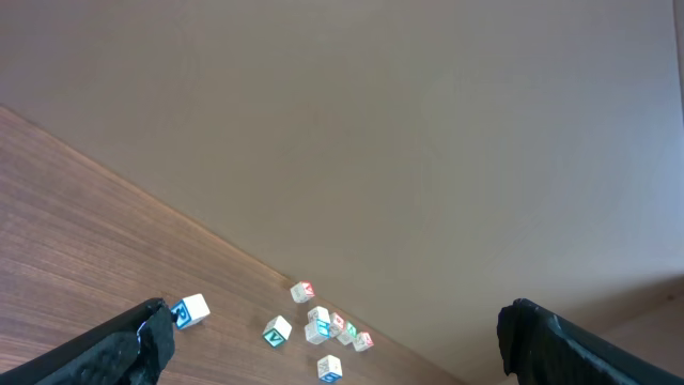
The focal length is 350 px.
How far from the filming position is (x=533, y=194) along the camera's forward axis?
2.115 feet

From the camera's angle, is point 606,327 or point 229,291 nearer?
point 229,291

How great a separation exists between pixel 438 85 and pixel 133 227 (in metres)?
0.466

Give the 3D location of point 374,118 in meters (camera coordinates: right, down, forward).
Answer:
(0.046, -0.110, 0.506)

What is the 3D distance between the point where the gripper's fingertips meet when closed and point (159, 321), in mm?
47

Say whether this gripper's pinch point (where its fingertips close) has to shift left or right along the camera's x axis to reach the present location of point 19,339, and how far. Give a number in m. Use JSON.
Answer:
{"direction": "left", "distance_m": 0.286}

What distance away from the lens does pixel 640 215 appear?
729 millimetres

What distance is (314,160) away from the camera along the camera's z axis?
0.535 m

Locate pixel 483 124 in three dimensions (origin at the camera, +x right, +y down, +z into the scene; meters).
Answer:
(0.218, -0.107, 0.538)

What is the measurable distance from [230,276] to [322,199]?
0.194m

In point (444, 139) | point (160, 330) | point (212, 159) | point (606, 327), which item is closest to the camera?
point (160, 330)

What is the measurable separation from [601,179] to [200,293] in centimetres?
72.8

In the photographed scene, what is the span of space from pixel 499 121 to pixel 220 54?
0.415 metres

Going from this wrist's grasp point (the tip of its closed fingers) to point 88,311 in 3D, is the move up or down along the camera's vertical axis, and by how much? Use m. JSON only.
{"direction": "down", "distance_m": 0.091}

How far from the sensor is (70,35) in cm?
39.3

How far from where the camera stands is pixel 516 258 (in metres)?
0.755

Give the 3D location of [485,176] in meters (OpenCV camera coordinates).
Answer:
(0.248, -0.029, 0.603)

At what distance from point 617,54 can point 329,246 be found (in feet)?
1.782

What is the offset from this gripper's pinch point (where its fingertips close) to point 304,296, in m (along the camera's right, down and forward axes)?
(-0.073, 0.160, 0.556)

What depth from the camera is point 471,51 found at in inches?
18.31

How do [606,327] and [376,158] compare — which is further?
[606,327]

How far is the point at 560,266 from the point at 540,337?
0.861m

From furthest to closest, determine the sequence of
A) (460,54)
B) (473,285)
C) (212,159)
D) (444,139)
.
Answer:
(473,285)
(444,139)
(212,159)
(460,54)

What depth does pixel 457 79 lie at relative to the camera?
1.596 ft

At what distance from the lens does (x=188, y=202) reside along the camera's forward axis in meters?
0.550

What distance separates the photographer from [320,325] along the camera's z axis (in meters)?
0.620

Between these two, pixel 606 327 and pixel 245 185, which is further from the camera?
pixel 606 327
